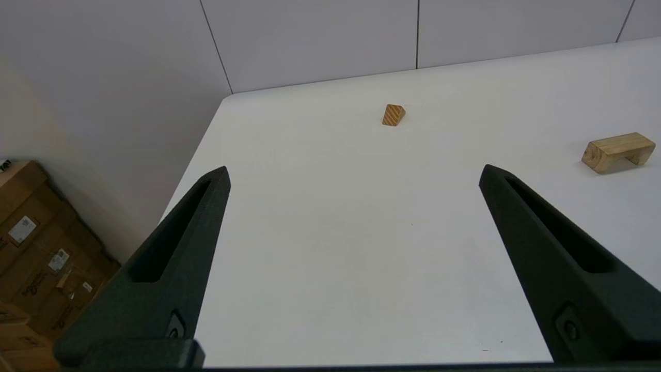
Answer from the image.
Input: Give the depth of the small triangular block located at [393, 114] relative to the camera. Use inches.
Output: 21.3in, roughly.
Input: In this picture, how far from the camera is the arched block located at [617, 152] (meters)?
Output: Depth: 0.383m.
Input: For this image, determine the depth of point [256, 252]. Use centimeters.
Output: Depth: 37.8cm.
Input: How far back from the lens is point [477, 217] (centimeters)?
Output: It's about 37.7cm away.
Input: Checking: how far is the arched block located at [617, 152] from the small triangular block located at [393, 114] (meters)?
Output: Roughly 0.293m.
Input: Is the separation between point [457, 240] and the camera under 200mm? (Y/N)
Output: N
